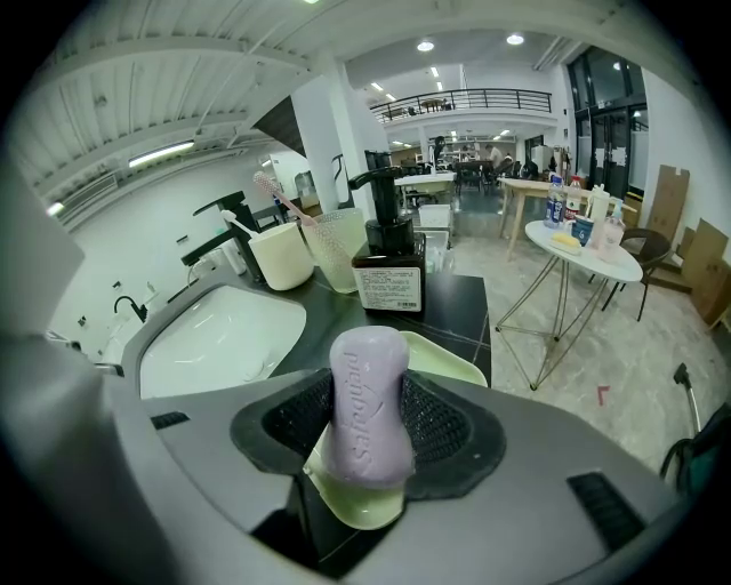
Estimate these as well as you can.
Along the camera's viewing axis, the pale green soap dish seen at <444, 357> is 128 mm out.
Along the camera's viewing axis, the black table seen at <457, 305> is 175 mm out.
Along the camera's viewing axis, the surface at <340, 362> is 94 mm out.
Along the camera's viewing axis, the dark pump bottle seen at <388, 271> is 152 mm out.
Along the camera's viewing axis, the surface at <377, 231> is 153 mm out.
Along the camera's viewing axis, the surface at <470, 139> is 4621 mm out.
